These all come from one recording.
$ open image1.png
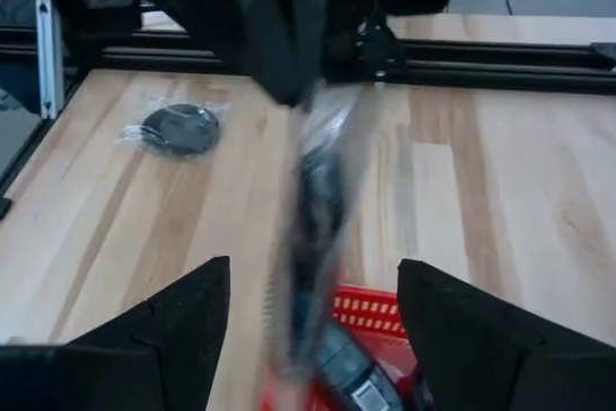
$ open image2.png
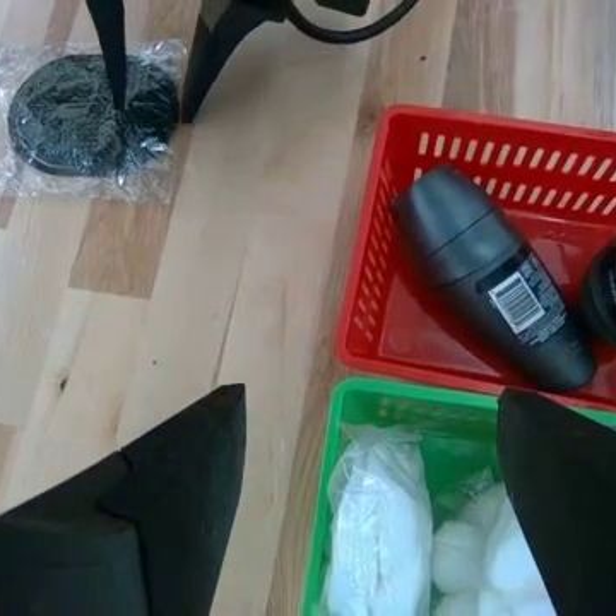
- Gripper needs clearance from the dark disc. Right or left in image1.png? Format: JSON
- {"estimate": "right"}
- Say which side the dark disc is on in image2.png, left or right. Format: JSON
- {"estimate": "left"}
